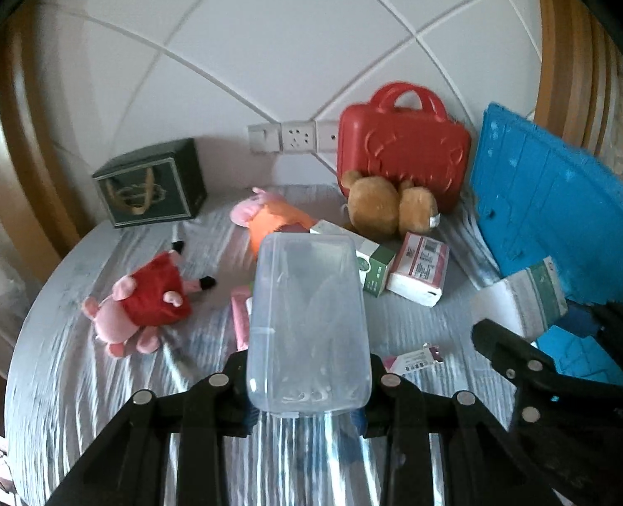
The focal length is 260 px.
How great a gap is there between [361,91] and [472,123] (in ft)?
1.126

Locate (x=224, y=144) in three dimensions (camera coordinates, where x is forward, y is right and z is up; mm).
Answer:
(562, -208, 265)

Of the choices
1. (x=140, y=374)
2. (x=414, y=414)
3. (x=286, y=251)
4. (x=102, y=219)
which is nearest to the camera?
(x=414, y=414)

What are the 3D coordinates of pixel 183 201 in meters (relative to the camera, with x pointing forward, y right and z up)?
(0.523, -0.289, 0.118)

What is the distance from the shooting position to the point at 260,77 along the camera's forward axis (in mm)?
466

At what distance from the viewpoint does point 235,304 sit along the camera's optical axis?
34.2 centimetres

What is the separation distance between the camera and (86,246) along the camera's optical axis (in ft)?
1.655

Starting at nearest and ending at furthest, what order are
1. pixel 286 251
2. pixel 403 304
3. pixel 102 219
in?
pixel 286 251
pixel 403 304
pixel 102 219

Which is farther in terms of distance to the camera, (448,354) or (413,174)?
(413,174)

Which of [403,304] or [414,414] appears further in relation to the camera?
[403,304]

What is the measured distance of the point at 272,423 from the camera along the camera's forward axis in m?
0.252

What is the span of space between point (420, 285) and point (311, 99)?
0.459 m

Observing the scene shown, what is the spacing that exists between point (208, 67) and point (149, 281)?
471mm

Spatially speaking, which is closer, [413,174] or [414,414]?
[414,414]

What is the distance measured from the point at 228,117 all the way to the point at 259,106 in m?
0.077

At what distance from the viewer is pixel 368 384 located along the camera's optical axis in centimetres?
7.2

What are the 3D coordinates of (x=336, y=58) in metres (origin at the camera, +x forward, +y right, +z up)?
(0.452, 0.060, 0.434)

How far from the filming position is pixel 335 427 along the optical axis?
0.247 metres

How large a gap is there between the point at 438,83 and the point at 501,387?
66.6cm

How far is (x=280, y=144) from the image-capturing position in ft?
1.895

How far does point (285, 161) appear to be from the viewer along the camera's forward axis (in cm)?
61.4

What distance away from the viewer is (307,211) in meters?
0.573

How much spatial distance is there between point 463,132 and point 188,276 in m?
0.623
